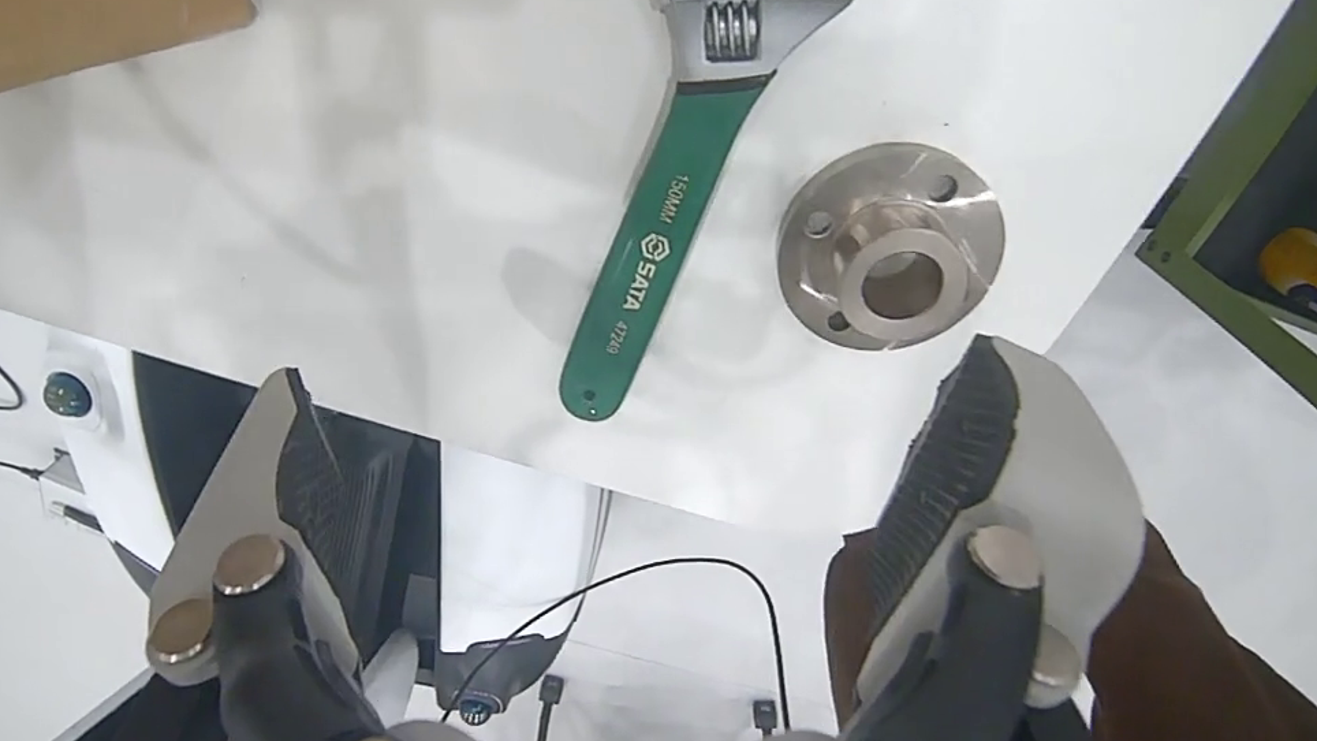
Of two statements, 'the round metal flange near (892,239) is left of the centre' and 'the round metal flange is right of the centre', which is true, the first or the second?
The second
Splitting the image down the middle and listing items per half, on which half's list, left or right, does the round metal flange appear?
Right
